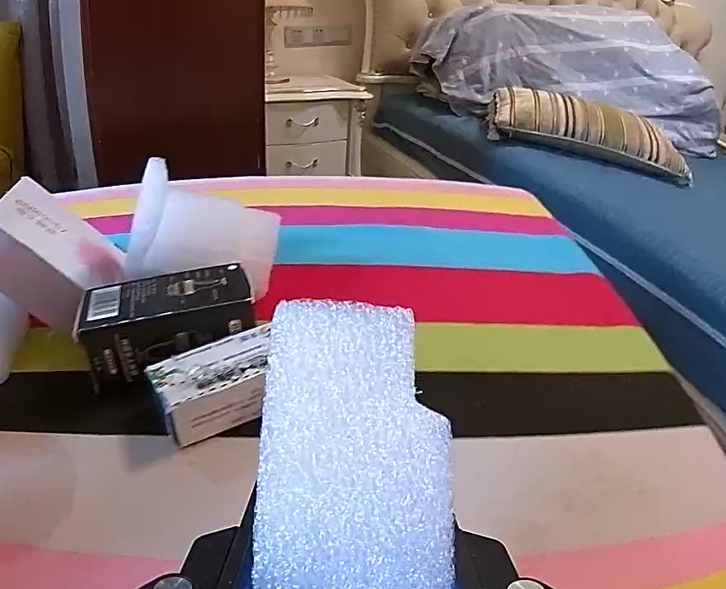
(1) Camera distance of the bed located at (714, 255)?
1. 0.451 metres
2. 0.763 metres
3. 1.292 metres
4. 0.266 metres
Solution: 2. 0.763 metres
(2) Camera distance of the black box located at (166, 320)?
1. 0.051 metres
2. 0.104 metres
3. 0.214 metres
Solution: 3. 0.214 metres
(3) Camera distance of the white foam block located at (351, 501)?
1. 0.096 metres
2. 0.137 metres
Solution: 1. 0.096 metres
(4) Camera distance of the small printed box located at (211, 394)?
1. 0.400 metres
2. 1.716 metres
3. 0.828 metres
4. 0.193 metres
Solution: 4. 0.193 metres
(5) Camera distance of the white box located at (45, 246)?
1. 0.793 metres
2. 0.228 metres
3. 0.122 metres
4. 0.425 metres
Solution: 2. 0.228 metres
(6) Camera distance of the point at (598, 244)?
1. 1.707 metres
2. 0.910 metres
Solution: 2. 0.910 metres
